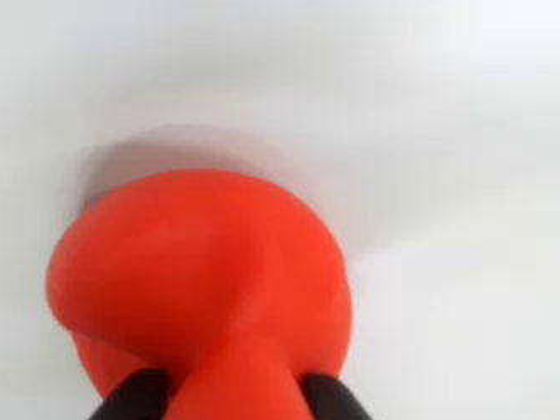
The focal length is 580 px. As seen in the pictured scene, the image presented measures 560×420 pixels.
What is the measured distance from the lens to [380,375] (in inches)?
5.37

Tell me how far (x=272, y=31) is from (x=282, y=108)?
0.050 ft

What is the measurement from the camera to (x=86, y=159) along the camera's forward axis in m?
0.124

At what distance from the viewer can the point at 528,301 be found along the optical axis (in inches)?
5.18

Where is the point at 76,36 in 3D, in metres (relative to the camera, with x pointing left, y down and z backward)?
(0.042, -0.036, -0.117)

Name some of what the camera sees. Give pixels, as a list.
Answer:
- red duck (206,351)

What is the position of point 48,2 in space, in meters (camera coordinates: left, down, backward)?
(0.048, -0.043, -0.116)

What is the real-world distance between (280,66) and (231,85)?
0.010 metres

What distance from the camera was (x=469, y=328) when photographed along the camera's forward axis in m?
0.133

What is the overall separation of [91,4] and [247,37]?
0.033m

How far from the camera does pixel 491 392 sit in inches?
5.39

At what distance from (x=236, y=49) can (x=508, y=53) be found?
2.01 inches

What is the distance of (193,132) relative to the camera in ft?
0.401

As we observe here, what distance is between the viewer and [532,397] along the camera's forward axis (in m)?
0.137

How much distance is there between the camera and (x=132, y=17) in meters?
0.116
